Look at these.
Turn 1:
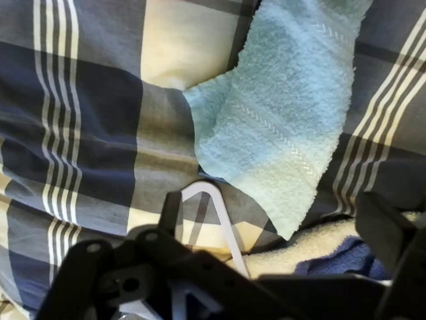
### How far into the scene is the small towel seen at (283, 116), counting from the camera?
about 0.269 m

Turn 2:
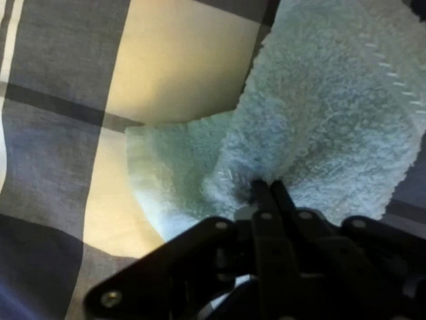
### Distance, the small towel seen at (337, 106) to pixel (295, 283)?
about 0.094 m

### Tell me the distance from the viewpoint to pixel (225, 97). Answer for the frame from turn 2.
about 0.183 m

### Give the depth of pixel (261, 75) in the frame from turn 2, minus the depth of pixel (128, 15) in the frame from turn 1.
-0.110 m

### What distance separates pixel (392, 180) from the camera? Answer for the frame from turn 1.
about 0.329 m

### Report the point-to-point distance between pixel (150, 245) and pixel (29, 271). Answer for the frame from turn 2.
about 0.081 m

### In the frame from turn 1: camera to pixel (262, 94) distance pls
about 0.263 m

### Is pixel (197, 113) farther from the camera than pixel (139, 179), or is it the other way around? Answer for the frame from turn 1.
pixel (139, 179)

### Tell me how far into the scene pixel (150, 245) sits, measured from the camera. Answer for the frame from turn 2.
about 0.196 m

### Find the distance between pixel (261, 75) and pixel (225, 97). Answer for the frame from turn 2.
about 0.035 m

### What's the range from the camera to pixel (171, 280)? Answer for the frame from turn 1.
about 0.095 m

